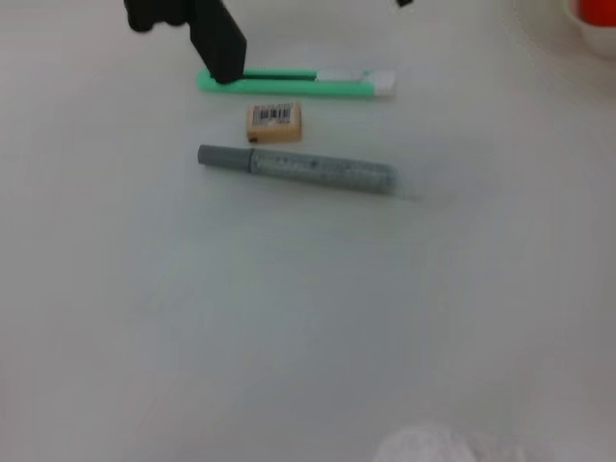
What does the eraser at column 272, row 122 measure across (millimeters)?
I'd say 31 mm.
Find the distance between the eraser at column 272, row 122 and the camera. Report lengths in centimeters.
34.1 cm.
